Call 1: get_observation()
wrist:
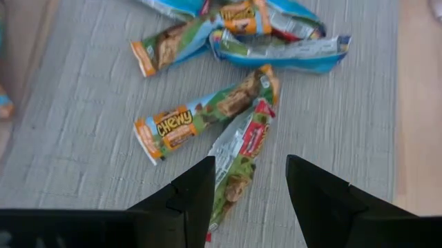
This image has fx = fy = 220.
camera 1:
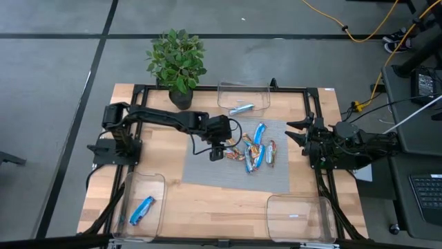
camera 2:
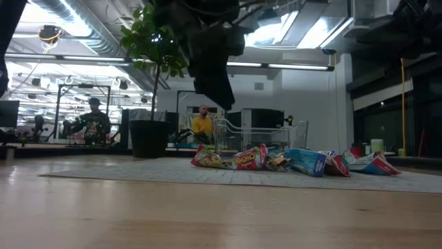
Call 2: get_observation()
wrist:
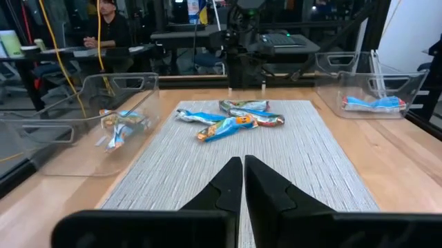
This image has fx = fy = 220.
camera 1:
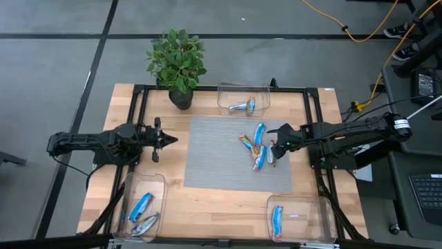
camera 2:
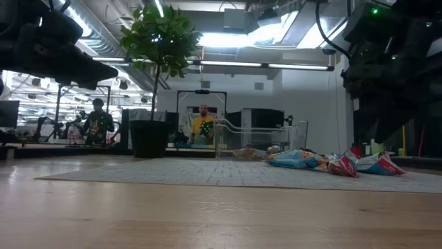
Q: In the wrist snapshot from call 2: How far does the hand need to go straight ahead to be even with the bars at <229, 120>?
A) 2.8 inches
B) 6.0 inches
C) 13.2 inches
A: C)
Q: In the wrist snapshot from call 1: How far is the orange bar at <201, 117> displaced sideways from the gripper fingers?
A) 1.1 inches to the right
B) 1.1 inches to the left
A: B)
